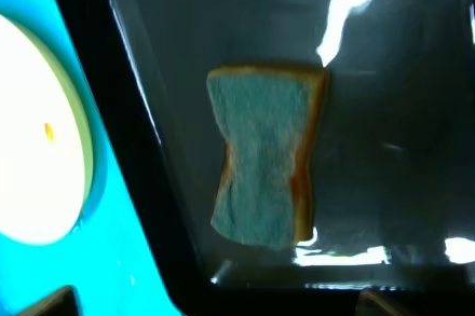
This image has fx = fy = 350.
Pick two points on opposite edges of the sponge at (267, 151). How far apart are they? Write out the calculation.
Actual size ≈ 9.3 cm
Endpoints: (267, 66), (267, 246)
Size in the image = 246 - 66 = 180 px
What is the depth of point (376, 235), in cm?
18.8
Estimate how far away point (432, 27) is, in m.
0.144
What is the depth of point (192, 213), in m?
0.236
